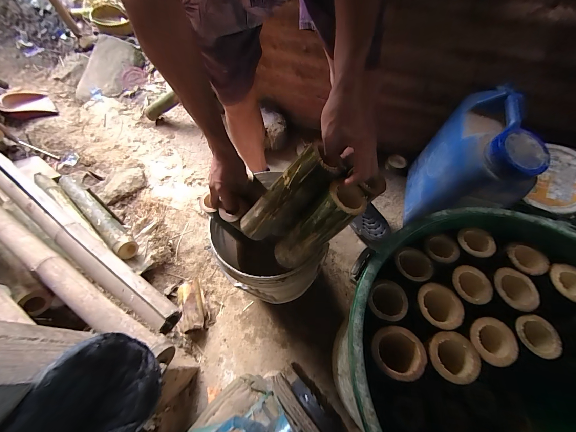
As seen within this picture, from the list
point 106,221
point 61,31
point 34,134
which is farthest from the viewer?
point 61,31

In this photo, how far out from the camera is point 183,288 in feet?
2.89

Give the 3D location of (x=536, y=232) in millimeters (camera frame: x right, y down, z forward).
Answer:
(409, 27, 438)

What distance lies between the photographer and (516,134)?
610 mm

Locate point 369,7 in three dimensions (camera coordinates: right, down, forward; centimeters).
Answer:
(10.8, -27.7, 35.4)

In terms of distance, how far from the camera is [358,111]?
360 millimetres

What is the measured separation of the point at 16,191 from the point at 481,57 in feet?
4.03

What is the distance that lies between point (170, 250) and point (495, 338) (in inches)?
37.16

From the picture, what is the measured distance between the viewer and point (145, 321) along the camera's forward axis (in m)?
0.50

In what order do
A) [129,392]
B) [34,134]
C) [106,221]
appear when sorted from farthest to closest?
[34,134] > [106,221] > [129,392]

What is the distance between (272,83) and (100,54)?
1.35 meters

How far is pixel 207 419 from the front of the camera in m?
0.48

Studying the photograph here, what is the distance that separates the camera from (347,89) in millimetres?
354

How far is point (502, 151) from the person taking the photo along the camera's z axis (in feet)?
1.97

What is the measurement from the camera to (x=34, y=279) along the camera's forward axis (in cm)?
73.4

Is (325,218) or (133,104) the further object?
(133,104)

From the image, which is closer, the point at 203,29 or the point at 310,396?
the point at 310,396

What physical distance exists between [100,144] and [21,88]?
1.00 meters

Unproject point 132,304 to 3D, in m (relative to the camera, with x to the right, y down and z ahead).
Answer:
(-0.301, 0.172, 0.515)

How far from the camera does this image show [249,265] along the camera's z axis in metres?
0.86

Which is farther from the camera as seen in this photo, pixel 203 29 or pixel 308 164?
pixel 203 29

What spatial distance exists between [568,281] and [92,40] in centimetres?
253.7

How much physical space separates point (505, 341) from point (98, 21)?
2561mm
